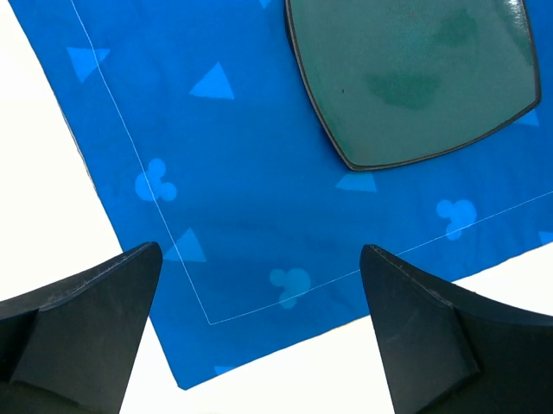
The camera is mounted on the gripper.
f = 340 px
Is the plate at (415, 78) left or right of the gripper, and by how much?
Right by 119mm.
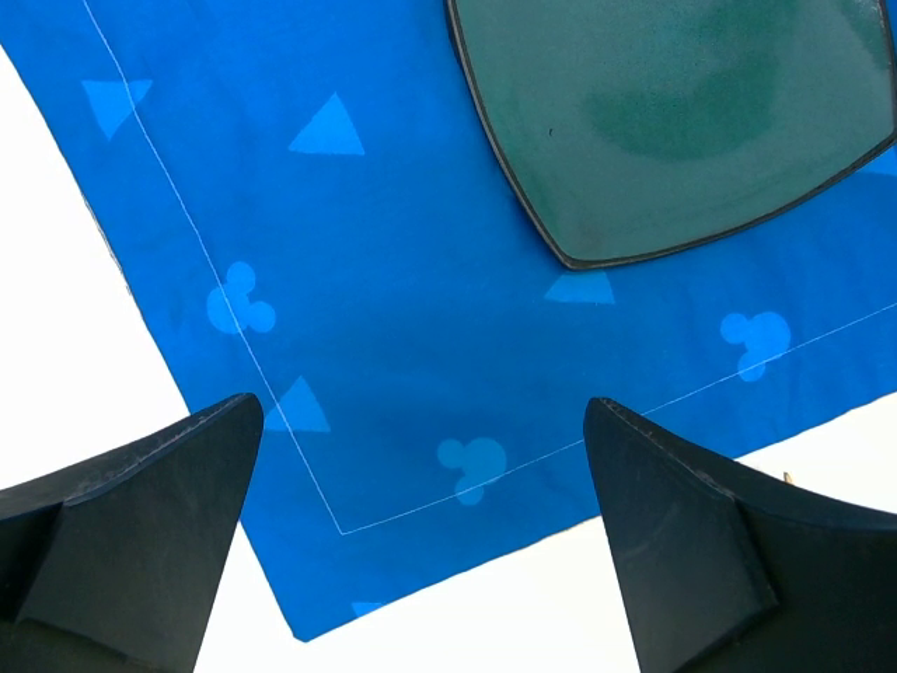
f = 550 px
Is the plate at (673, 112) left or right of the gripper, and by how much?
Right by 111mm.
